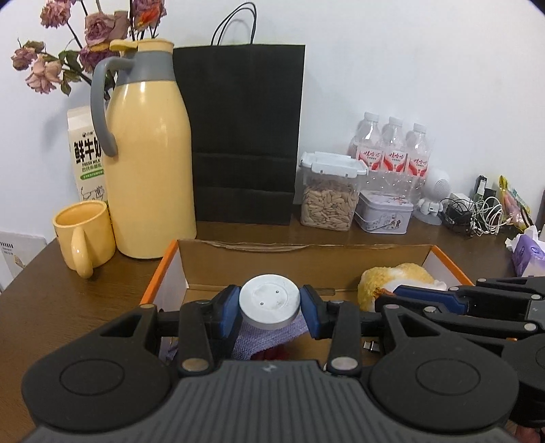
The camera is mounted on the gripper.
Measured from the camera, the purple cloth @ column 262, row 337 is 18.6 centimetres away.
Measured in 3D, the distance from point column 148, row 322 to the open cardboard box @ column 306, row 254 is 21.9 centimetres.
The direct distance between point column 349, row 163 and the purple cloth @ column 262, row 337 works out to 35.0 centimetres.
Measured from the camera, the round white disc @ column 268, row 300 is 13.9 centimetres away.
